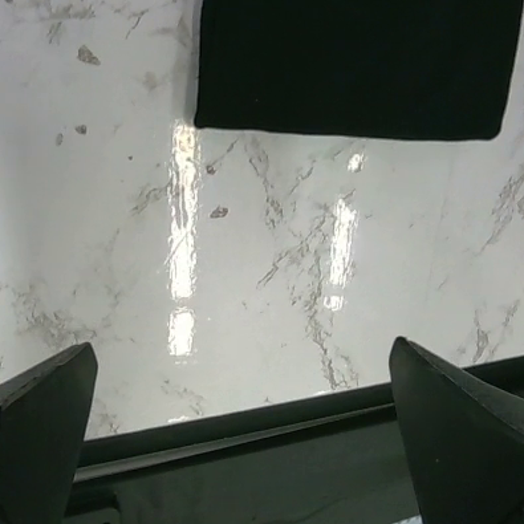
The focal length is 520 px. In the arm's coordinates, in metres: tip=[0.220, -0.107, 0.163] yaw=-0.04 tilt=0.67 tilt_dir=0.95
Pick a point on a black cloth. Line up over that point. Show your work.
Black cloth: at (346, 51)
Going straight down, the gripper lands at: (132, 235)
Gap right in the image ≈ 0.123 m
Gap up in the image ≈ 0.095 m
Image right, in the arm's axes = (cos(yaw), sin(yaw)) = (cos(-0.04), sin(-0.04)) = (0.999, -0.040)
Image up, in the arm's axes = (-sin(yaw), cos(yaw)) = (0.040, 0.999)
Move = gap right × image right + gap up × image up = 0.123 × (0.999, -0.040) + 0.095 × (0.040, 0.999) = (0.127, 0.090) m
Goal = tip + move = (0.220, -0.107) + (0.127, 0.090) = (0.347, -0.017) m
Length of the move = √(0.127² + 0.090²) = 0.156 m
Already lined up (within 0.02 m)? 0.156 ≥ 0.02, so no
